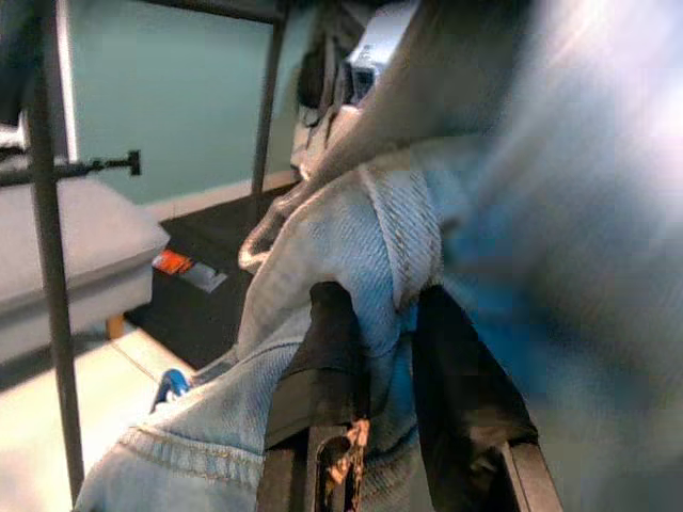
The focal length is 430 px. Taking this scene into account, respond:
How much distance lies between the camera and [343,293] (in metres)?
0.08

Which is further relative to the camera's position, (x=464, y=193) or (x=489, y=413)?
(x=464, y=193)

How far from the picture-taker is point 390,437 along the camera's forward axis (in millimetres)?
88

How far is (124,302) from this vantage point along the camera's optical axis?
2.995ft

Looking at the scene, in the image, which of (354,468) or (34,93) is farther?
(34,93)

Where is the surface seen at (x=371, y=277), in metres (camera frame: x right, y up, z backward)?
(0.006, -0.005, -0.082)

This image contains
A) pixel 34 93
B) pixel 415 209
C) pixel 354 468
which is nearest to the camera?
pixel 354 468

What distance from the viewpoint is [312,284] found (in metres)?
0.09

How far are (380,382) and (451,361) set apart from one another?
0.02 metres

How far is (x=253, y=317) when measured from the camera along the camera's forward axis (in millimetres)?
116

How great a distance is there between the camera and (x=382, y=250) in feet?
0.27

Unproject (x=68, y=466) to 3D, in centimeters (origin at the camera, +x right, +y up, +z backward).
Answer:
(-35.5, -27.9, -55.6)

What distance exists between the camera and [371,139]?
9.9cm

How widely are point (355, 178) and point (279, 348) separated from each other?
41 mm

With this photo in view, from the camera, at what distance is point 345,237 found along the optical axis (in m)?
0.09

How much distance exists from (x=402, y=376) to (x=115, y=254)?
0.87 meters

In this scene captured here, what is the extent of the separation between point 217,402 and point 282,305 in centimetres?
2.7

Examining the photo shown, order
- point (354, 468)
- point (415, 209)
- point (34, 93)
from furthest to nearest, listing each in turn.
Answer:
1. point (34, 93)
2. point (415, 209)
3. point (354, 468)

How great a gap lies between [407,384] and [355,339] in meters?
0.02

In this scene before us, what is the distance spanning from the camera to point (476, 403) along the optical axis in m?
0.06

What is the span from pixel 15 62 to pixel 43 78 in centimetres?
3.3

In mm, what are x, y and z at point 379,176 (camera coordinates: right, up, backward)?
(8, 16, -89)

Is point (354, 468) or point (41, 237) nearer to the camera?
point (354, 468)
